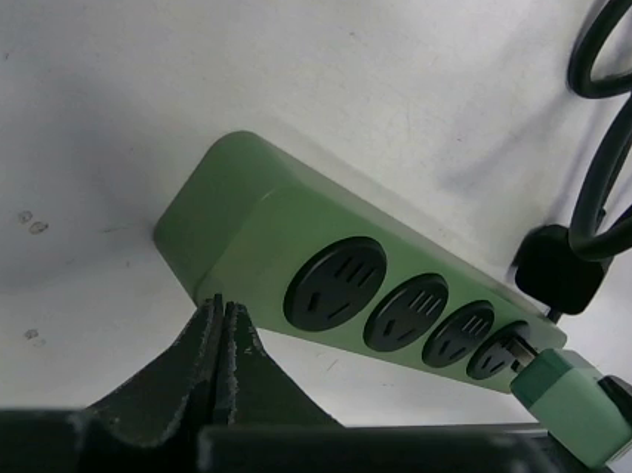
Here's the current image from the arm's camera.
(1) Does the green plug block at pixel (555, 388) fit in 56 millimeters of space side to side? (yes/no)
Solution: Yes
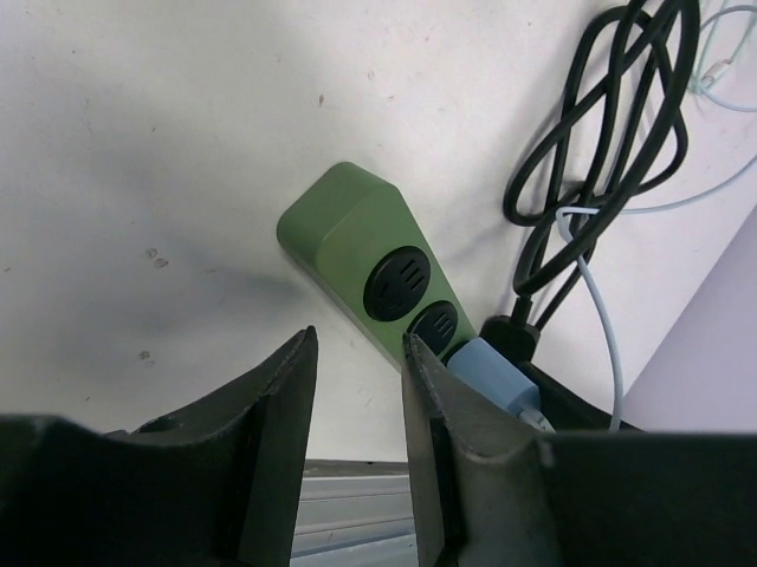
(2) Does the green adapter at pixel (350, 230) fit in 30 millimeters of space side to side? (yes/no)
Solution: No
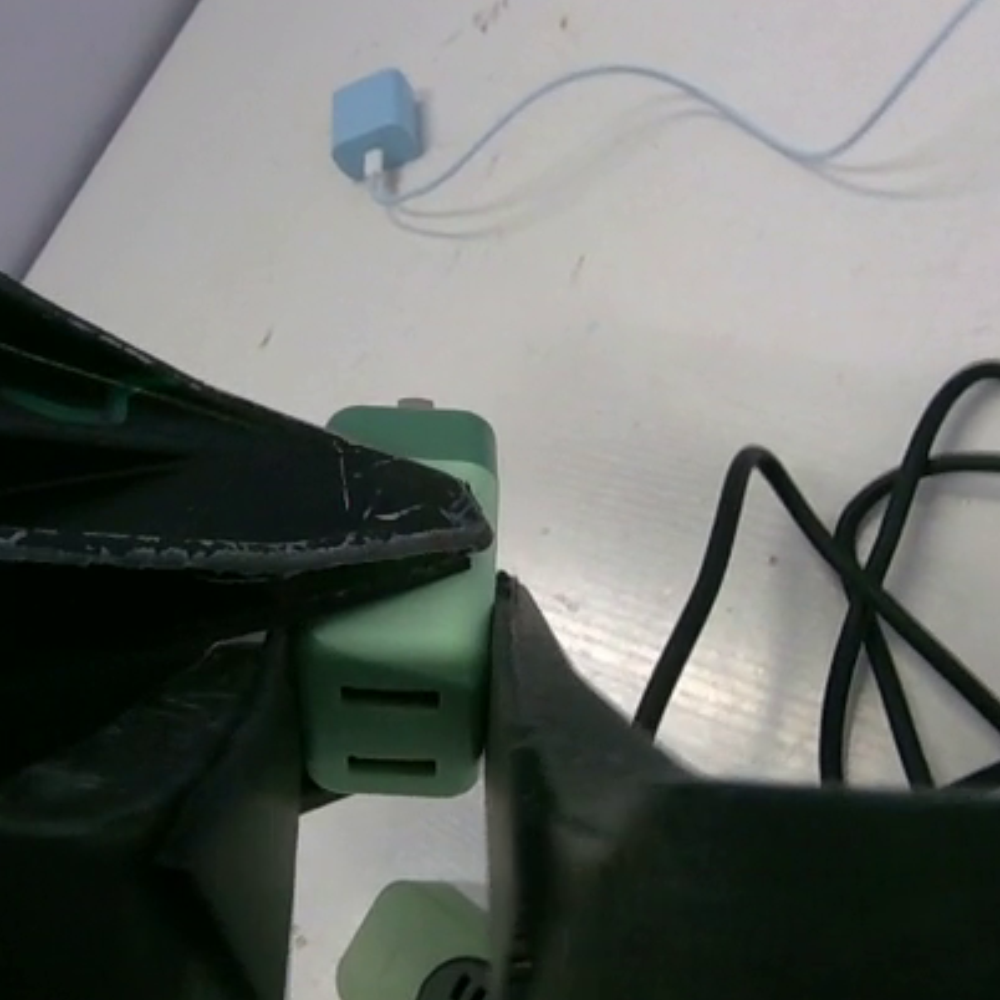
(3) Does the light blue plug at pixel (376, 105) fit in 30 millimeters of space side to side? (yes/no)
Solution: No
